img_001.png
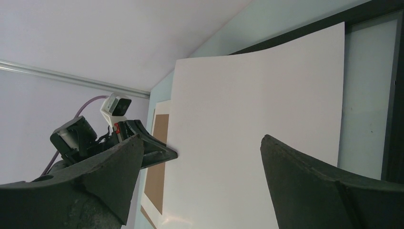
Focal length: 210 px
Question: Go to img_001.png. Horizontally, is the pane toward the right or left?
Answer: Right.

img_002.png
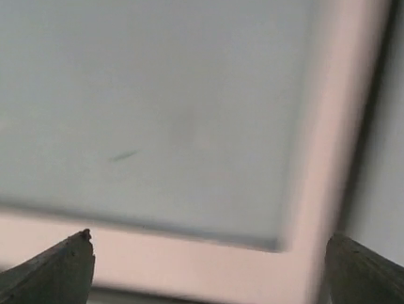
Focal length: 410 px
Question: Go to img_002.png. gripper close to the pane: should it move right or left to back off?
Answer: Right.

